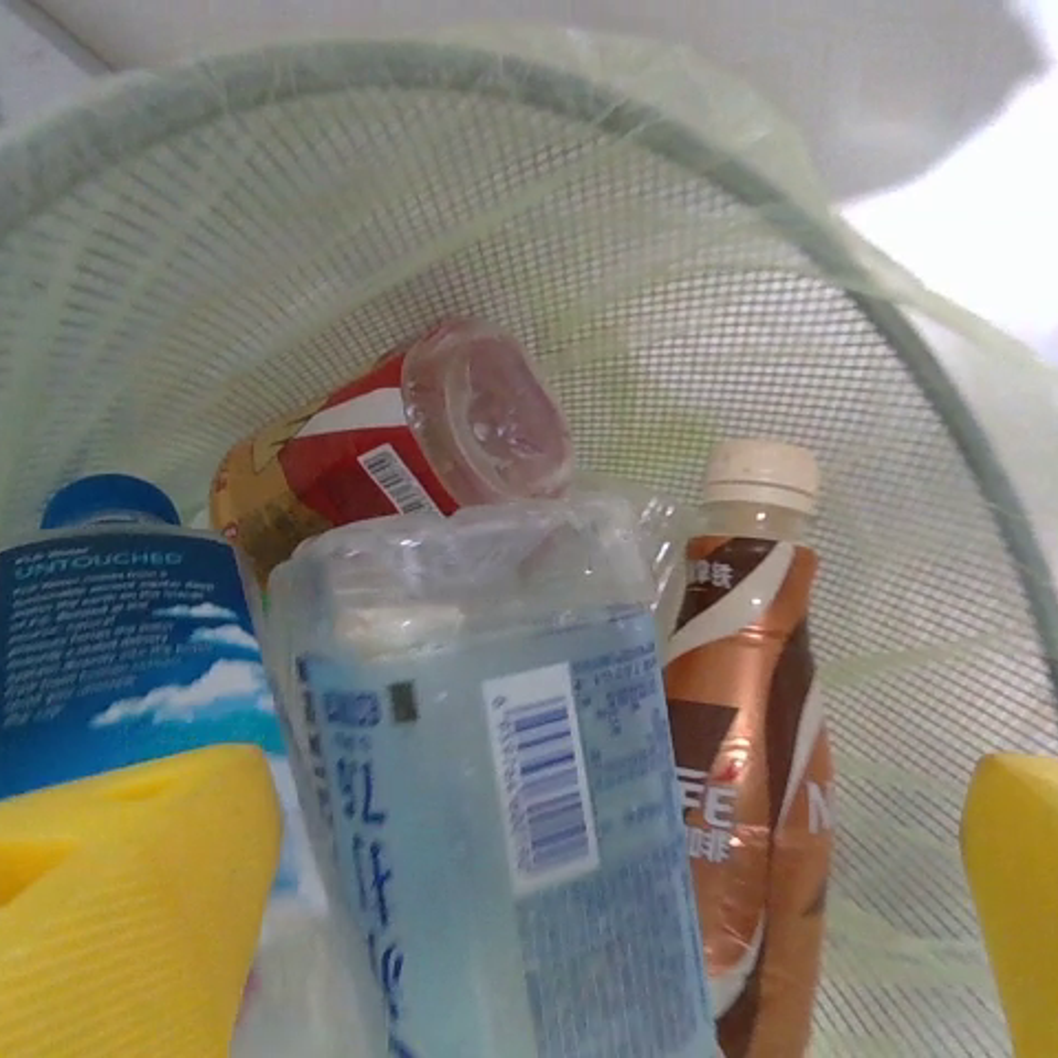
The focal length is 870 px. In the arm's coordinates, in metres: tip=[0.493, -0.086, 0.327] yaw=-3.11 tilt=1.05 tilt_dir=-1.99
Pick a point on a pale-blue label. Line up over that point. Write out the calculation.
Pale-blue label: at (494, 816)
Going straight down, the gripper lands at: (450, 809)
Gap right in the image ≈ 0.006 m
Gap up in the image ≈ 0.000 m
Image right, in the arm's axes = (cos(yaw), sin(yaw)) = (cos(-3.11), sin(-3.11)) = (-1.000, -0.032)
Image up, in the arm's axes = (-sin(yaw), cos(yaw)) = (0.032, -1.000)
Move = gap right · image right + gap up · image up = 0.006 · (-1.000, -0.032) + 0.000 · (0.032, -1.000) = (-0.006, 0.000) m
New position = tip + move = (0.493, -0.086) + (-0.006, 0.000) = (0.487, -0.086) m
Length of the move = √((-0.006)² + 0.000²) = 0.006 m
Lined up before moving (within 0.02 m)? 0.006 < 0.02, so yes
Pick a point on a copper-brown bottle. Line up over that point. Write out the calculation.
Copper-brown bottle: at (759, 664)
Going straight down, the gripper lands at: (450, 809)
Gap right in the image ≈ 0.100 m
Gap up in the image ≈ 0.042 m
Image right, in the arm's axes = (cos(yaw), sin(yaw)) = (cos(-3.11), sin(-3.11)) = (-1.000, -0.032)
Image up, in the arm's axes = (-sin(yaw), cos(yaw)) = (0.032, -1.000)
Move = gap right · image right + gap up · image up = 0.100 · (-1.000, -0.032) + 0.042 · (0.032, -1.000) = (-0.099, -0.045) m
New position = tip + move = (0.493, -0.086) + (-0.099, -0.045) = (0.394, -0.131) m
Length of the move = √((-0.099)² + (-0.045)²) = 0.109 m
Lined up before moving (within 0.02 m)? 0.109 ≥ 0.02, so no
